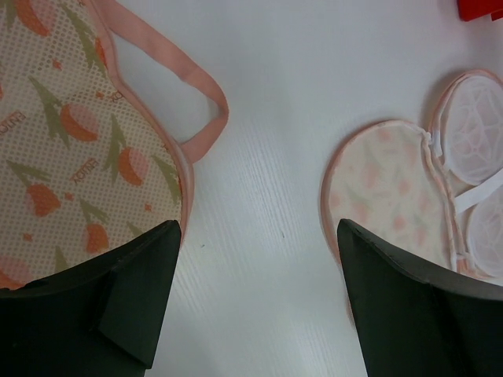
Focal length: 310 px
Query: Would advancing the gripper 37 centimeters along its pointing direction carry the fingertips beyond the point level with the pink strap seen at column 121, row 20?
Result: Yep.
Query: On the screen, to get to the pink strap seen at column 121, row 20, which vertical direction does the bag seen at column 95, row 173 need to take?
Result: Up.
Query: left or right: which way should the pink strap seen at column 121, row 20 move to be centred horizontally in the shot?
Result: Right.
Query: Are the jaws located right of the bag seen at column 95, row 173 in this frame?
Result: Yep.
